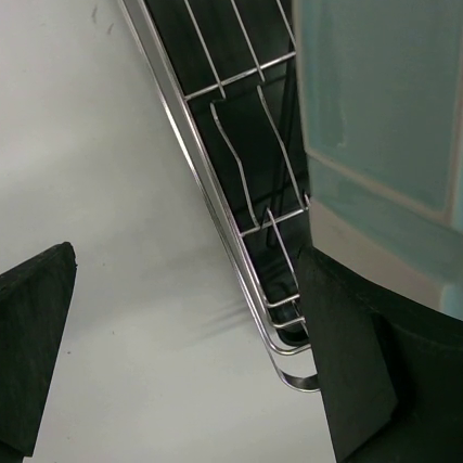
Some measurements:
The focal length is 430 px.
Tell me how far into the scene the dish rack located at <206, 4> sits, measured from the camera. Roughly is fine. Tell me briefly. Looks like 0.32 meters.
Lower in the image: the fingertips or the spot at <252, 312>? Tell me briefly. The spot at <252, 312> is lower in the image.
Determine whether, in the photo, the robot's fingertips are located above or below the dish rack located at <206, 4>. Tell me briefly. The robot's fingertips appear below the dish rack located at <206, 4> in the photo.
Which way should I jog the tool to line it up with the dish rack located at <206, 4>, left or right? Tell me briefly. Right for the dish rack located at <206, 4>.
